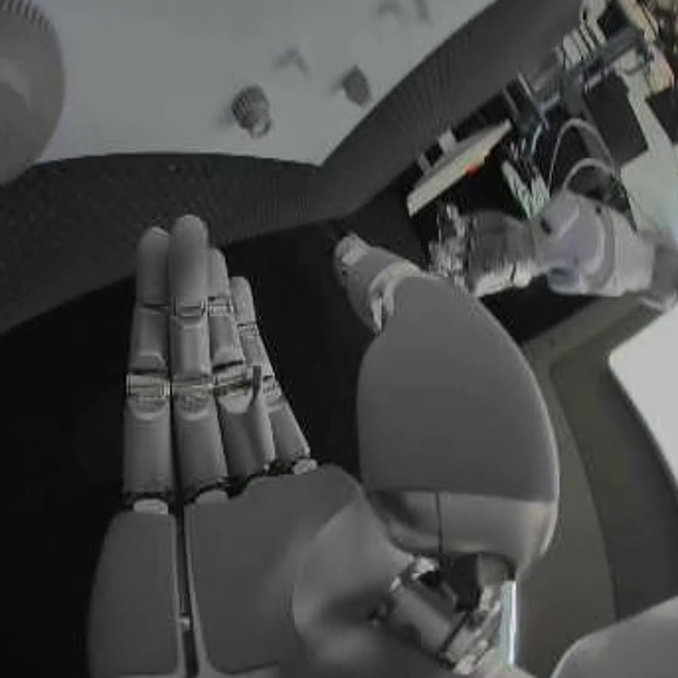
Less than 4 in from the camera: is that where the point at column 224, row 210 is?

nope

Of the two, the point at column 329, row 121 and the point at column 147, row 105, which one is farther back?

the point at column 329, row 121

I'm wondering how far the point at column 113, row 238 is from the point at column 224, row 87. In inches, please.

4.7 in

